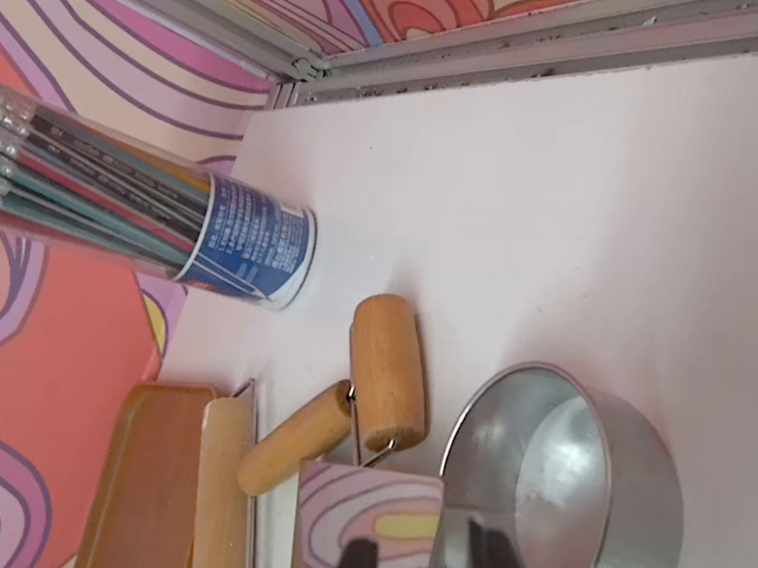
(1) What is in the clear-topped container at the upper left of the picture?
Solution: A bunch of pencils
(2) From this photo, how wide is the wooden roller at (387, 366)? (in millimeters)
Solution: 34 mm
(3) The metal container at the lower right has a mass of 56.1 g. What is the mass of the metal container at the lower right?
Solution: The metal container has a mass of 56.1 g.
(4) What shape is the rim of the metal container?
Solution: The rim of the metal container is round.
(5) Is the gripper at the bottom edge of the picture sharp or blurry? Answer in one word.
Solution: Blurry
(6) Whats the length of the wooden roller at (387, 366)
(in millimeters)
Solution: 66 mm
